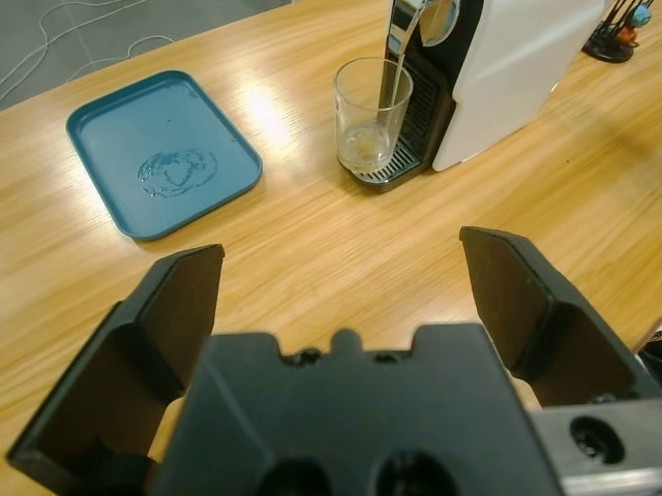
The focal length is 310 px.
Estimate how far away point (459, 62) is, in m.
0.248
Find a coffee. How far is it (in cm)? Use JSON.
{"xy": [365, 153], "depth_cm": 32.0}
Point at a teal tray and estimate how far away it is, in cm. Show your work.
Pixel: (163, 150)
Edges: (95, 186), (225, 116)
Apparent size = sqrt((225 - 95)^2 + (186 - 116)^2) = 148 px
Real size: about 17.3 cm
Depth = focal length * real size / apparent size = 310 * 17.3 / 148 = 36.2 cm
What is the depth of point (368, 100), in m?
0.330
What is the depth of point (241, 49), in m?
0.464
